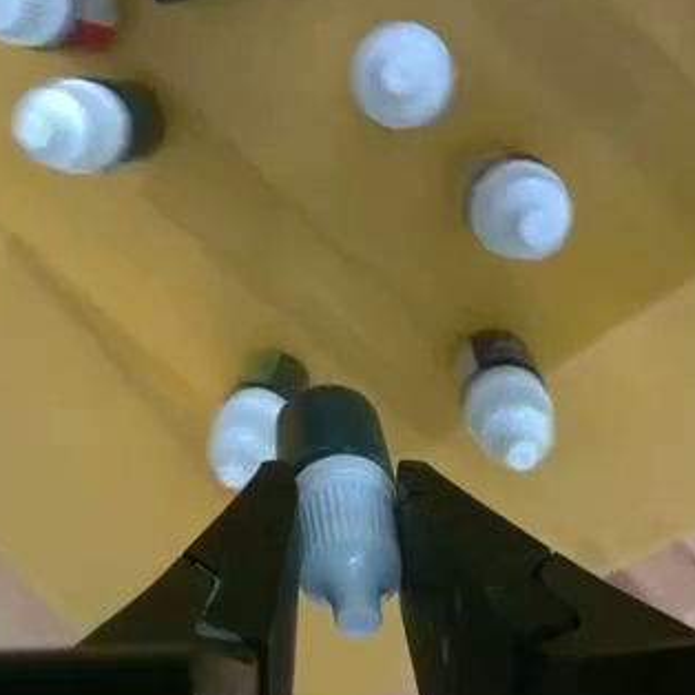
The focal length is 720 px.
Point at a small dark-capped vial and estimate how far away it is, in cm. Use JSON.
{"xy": [242, 445], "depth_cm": 15.1}
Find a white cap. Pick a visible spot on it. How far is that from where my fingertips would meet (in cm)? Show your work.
Where the fingertips would meet: pixel (360, 501), depth ≈ 10.9 cm
White cap: pixel (406, 74), depth ≈ 12.0 cm
Forward = object depth - fingertip depth = 12.0 - 10.9 = 1.1 cm
Right of the fingertips ≈ 0.9 cm
Down from the fingertips ≈ -6.9 cm
Distance = sqrt(forward^2 + right^2 + down^2) = sqrt(1.1^2 + 0.9^2 + (-6.9)^2) = 7.0 cm
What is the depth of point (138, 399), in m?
0.20
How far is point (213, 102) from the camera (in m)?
0.17
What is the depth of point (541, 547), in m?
0.08
